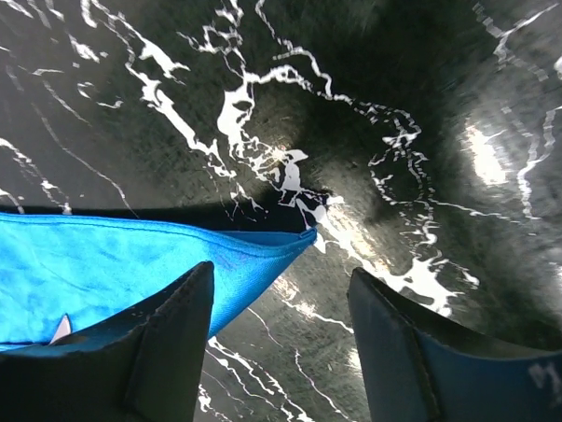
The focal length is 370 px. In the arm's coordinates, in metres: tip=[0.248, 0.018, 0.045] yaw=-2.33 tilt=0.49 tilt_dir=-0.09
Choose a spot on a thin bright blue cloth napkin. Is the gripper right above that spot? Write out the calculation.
Thin bright blue cloth napkin: pixel (48, 266)
Going straight down, the gripper lands at: (284, 262)
Gap right in the picture: about -0.177 m
Gap up in the picture: about -0.052 m
Picture right, in the arm's axes = (cos(yaw), sin(yaw)) = (cos(-2.33), sin(-2.33)) = (-0.688, -0.725)
Picture up, in the arm's axes = (-sin(yaw), cos(yaw)) = (0.725, -0.688)
Move = gap right * picture right + gap up * picture up = -0.177 * (-0.688, -0.725) + (-0.052) * (0.725, -0.688) = (0.084, 0.164) m
New position = tip + move = (0.248, 0.018) + (0.084, 0.164) = (0.332, 0.182) m
Length of the move = sqrt(0.084^2 + 0.164^2) = 0.184 m
Lined up (within 0.02 m)? 0.184 >= 0.02, so no
